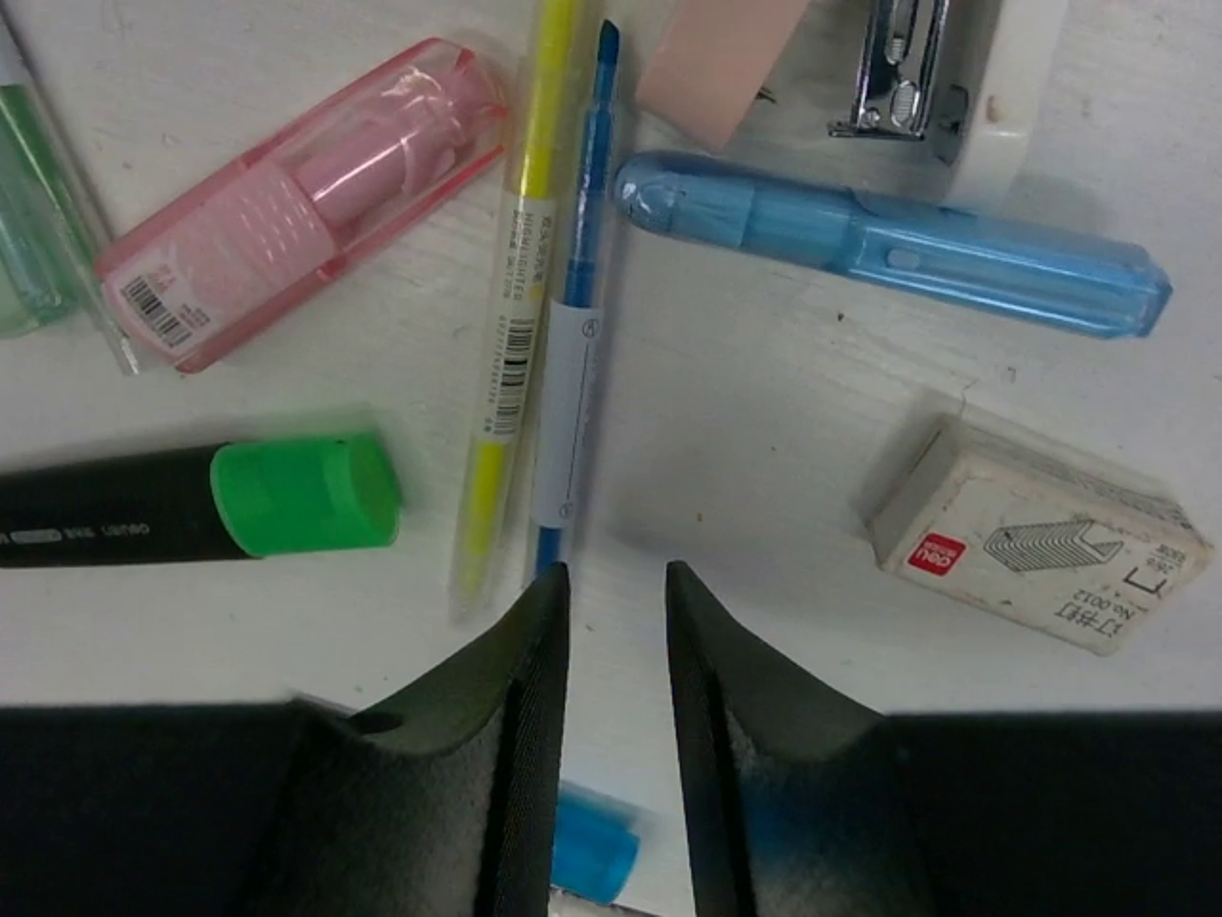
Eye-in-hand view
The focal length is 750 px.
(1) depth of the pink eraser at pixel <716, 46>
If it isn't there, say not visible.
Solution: 10.1 cm
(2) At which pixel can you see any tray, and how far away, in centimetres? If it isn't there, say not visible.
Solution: not visible
